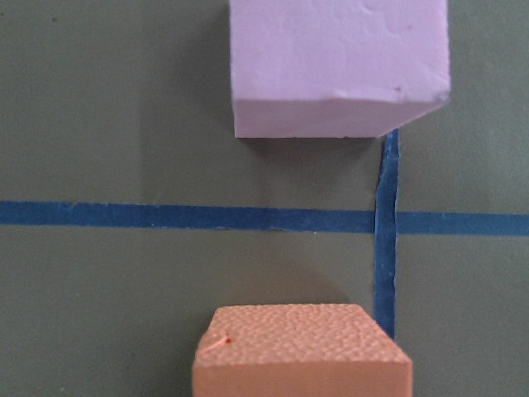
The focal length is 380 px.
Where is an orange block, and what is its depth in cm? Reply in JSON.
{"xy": [269, 351], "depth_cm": 11.2}
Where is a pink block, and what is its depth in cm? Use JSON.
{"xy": [324, 68], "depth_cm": 10.8}
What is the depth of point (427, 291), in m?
0.169
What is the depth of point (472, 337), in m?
0.170
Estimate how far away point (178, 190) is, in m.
0.163
